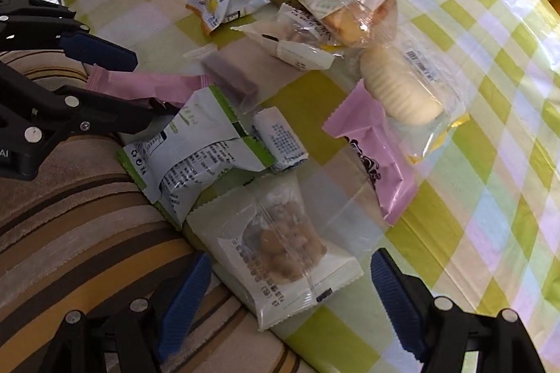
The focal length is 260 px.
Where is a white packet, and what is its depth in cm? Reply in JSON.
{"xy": [257, 228], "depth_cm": 12.3}
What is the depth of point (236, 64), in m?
0.157
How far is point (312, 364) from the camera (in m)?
0.123
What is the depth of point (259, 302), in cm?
10.7
